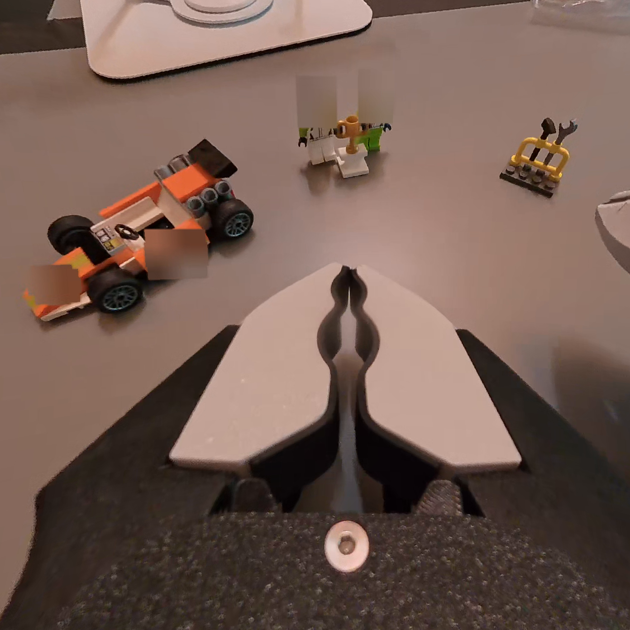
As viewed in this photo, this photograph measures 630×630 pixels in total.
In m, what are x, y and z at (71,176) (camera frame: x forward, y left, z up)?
(0.233, 0.145, 0.085)

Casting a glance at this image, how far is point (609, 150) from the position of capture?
0.209 meters

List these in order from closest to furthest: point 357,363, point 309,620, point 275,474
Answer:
1. point 309,620
2. point 275,474
3. point 357,363

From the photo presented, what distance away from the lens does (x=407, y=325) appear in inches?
3.73

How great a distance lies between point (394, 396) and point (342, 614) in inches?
1.51

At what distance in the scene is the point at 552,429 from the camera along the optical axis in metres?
0.067

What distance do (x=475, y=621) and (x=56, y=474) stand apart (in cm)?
16.6

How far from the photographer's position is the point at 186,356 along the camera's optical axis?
17.5 centimetres

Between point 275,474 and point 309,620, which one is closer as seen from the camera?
point 309,620

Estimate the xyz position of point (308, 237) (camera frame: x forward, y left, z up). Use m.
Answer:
(0.198, 0.002, 0.043)

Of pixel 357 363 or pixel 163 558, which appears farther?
pixel 357 363

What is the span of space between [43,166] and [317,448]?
26.2 centimetres

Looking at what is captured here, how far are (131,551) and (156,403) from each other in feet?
0.089

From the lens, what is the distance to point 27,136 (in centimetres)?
25.2

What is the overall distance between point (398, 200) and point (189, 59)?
0.661ft

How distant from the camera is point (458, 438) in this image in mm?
67

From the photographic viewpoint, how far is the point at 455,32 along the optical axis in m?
0.278

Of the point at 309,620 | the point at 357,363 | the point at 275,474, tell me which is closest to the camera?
the point at 309,620

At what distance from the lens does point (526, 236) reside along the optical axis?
0.187 metres

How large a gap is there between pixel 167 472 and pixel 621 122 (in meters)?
0.319

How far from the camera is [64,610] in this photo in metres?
0.052

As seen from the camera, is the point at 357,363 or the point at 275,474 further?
the point at 357,363

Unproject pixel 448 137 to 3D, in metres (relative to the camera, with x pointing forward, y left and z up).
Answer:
(0.225, -0.089, 0.117)
